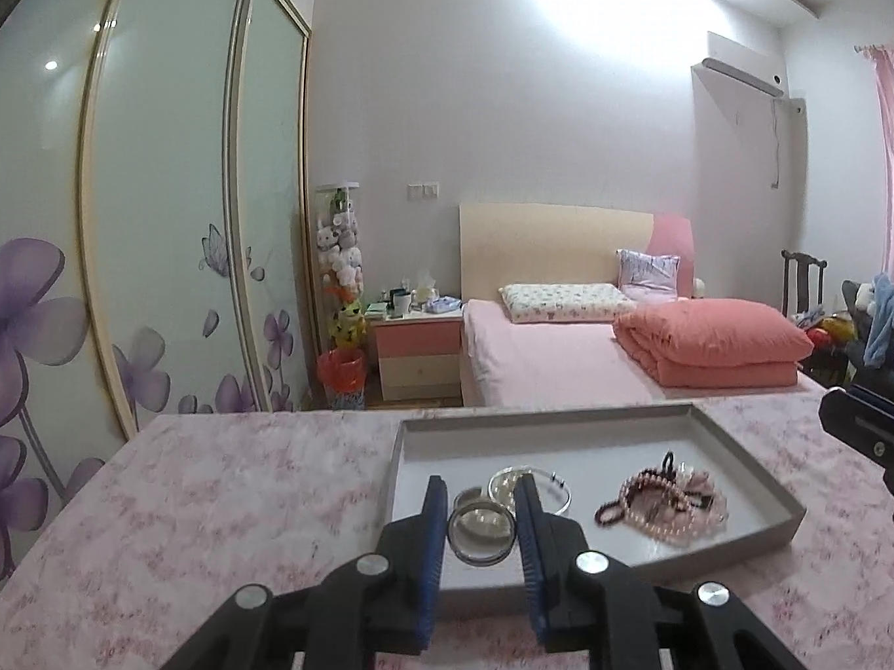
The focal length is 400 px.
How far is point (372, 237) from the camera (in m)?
2.103
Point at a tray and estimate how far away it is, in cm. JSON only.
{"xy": [594, 448], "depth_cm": 39.8}
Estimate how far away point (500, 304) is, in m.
2.183
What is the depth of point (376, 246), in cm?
212.9
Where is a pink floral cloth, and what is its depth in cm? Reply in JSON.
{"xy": [205, 507], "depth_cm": 29.8}
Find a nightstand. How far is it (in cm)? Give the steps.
Pixel: (419, 348)
Opposite edges: (415, 311), (420, 398)
Size in pixels = sqrt((420 - 415)^2 + (398 - 311)^2) = 87 px
True size: about 46.7 cm
Distance from the camera = focal length * true size / size in pixels = 400 * 46.7 / 87 = 214.7 cm
